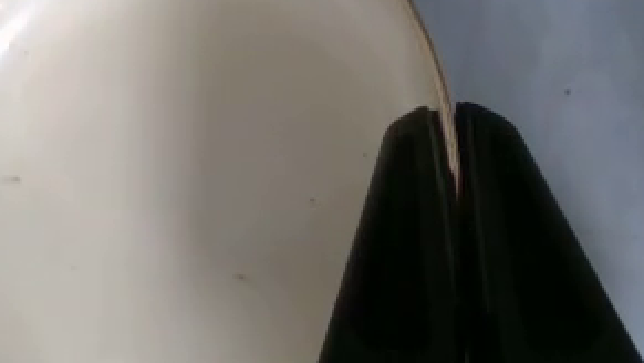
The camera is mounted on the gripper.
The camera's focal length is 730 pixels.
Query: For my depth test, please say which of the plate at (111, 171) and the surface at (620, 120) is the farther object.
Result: surface at (620, 120)
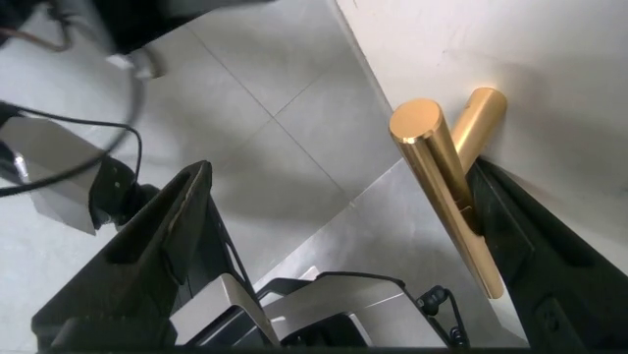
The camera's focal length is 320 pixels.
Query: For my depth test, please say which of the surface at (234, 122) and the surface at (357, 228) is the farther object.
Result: surface at (357, 228)
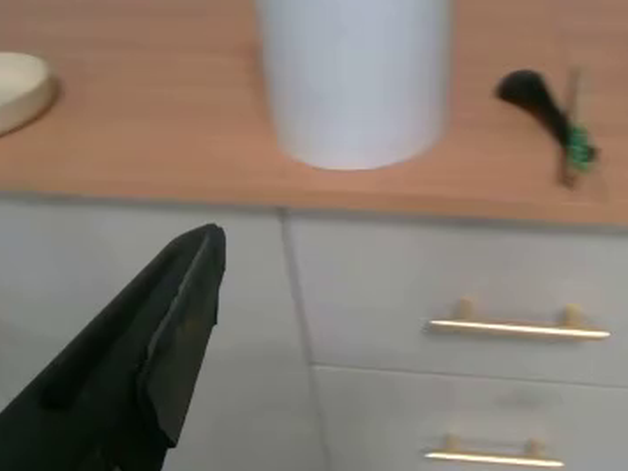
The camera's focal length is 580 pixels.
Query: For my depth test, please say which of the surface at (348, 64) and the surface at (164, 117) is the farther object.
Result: surface at (164, 117)
